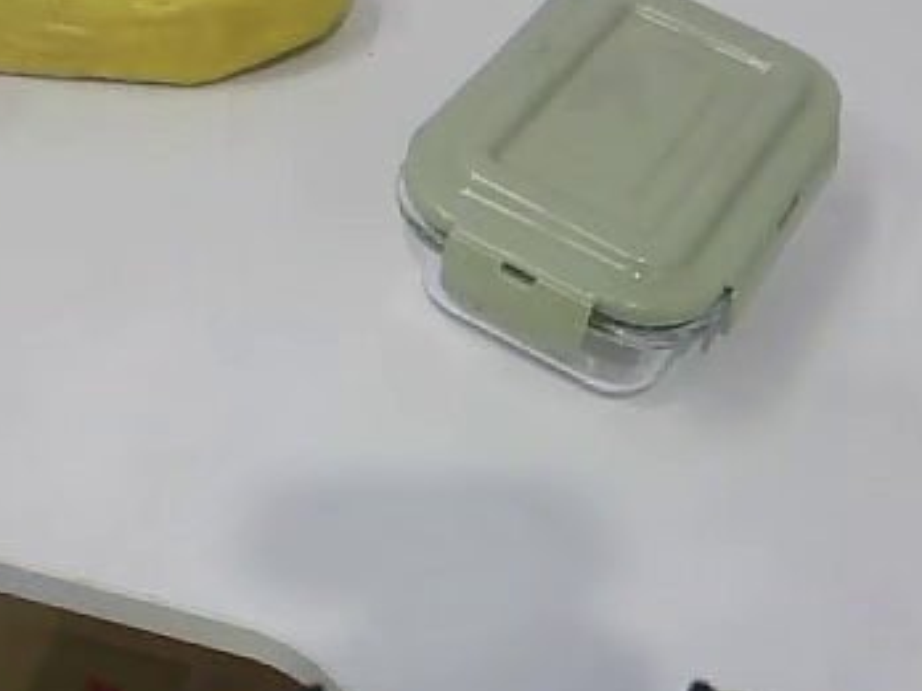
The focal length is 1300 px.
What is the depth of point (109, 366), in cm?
39.3
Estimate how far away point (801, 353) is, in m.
0.44
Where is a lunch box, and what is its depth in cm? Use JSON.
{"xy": [621, 170], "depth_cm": 38.3}
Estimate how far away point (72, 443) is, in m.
0.38
